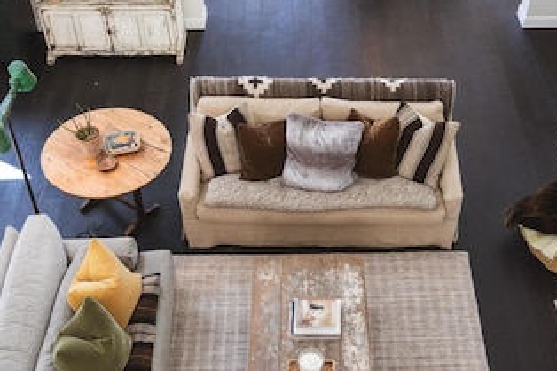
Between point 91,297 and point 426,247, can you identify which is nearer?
point 91,297

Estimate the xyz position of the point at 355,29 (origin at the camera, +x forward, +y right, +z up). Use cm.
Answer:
(775, 76, 152)

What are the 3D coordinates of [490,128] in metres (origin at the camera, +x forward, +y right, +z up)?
(6.66, 1.79, 0.48)

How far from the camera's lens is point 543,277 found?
18.3 feet

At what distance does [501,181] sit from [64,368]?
360 centimetres

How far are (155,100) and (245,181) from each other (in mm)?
1789

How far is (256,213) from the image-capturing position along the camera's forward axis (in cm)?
551

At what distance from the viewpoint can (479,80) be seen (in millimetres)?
7123

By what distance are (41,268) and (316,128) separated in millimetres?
1966

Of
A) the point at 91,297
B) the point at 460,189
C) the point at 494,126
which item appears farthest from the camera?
the point at 494,126

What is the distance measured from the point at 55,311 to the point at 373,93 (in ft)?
8.56

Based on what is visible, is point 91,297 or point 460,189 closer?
point 91,297

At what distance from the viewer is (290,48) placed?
24.6 feet

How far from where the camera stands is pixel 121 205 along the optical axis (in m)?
6.14

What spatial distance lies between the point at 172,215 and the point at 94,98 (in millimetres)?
1594

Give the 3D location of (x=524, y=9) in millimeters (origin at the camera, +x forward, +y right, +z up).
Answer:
(7651, 2399, 1715)

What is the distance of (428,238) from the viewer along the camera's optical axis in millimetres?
5631

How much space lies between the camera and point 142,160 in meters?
5.52

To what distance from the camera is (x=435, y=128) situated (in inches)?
212

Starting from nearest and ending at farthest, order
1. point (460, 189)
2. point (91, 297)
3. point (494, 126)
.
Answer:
point (91, 297)
point (460, 189)
point (494, 126)

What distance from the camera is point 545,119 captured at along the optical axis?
6727 millimetres

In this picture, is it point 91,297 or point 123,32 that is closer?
point 91,297

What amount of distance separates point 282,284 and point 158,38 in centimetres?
320
